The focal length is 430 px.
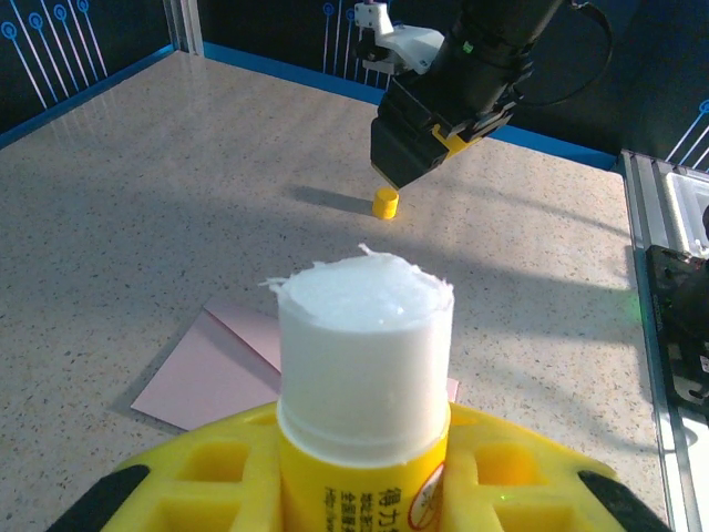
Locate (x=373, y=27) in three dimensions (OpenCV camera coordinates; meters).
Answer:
(0.015, -0.190, 0.341)

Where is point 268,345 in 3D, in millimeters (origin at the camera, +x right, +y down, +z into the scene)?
(-69, 65, 349)

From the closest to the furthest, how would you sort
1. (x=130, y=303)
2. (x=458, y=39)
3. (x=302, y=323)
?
1. (x=302, y=323)
2. (x=458, y=39)
3. (x=130, y=303)

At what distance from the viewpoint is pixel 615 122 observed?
0.611 meters

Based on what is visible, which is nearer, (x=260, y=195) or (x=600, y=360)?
(x=600, y=360)

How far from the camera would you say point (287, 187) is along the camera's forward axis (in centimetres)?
48.9

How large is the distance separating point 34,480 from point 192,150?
1.217 feet

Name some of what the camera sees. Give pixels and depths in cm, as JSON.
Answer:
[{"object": "glue stick", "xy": [365, 334], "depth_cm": 5.3}]

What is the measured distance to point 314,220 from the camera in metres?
0.458

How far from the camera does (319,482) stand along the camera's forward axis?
0.198 feet

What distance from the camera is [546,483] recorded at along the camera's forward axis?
0.201 ft

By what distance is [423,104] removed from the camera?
1.006ft

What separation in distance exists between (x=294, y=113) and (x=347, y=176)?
6.08 inches

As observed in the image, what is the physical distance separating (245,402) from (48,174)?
35.2 centimetres

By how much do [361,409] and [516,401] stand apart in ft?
1.065

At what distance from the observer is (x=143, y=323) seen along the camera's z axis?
352 millimetres

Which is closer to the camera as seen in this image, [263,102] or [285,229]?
[285,229]

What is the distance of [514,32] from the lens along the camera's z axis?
26.7 centimetres
